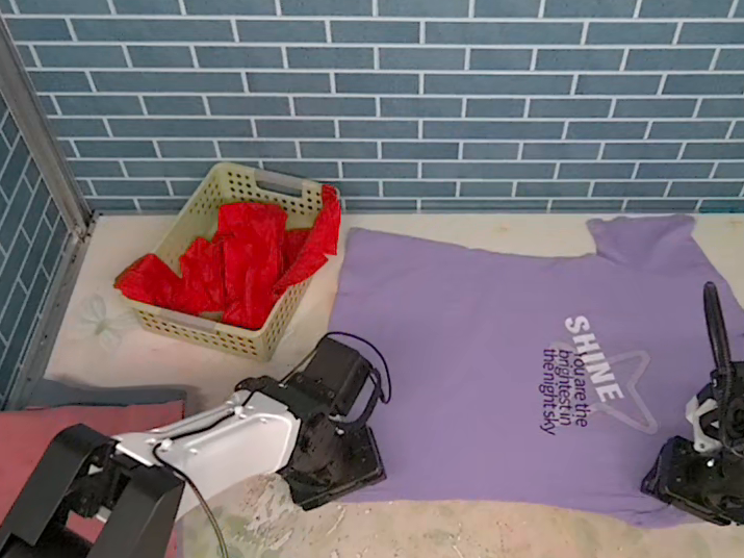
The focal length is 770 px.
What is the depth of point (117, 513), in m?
0.472
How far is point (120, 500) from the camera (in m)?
0.475
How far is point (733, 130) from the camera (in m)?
1.163
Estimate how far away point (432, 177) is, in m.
1.231
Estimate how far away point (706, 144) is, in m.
1.180
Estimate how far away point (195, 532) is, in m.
0.907
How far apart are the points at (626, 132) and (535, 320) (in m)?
0.318
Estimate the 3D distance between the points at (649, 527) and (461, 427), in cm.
25.4
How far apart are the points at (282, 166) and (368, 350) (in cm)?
49.3
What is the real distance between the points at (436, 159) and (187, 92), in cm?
38.2
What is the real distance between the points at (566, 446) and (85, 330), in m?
0.692
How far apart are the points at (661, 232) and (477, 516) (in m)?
0.553
